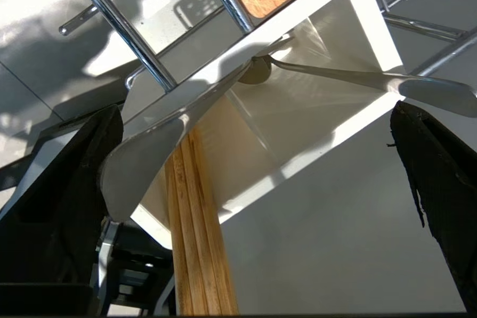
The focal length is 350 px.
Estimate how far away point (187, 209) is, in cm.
19.0
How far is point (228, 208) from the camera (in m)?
0.193
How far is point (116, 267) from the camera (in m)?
0.655
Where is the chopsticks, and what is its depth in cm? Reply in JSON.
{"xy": [196, 236], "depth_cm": 17.9}
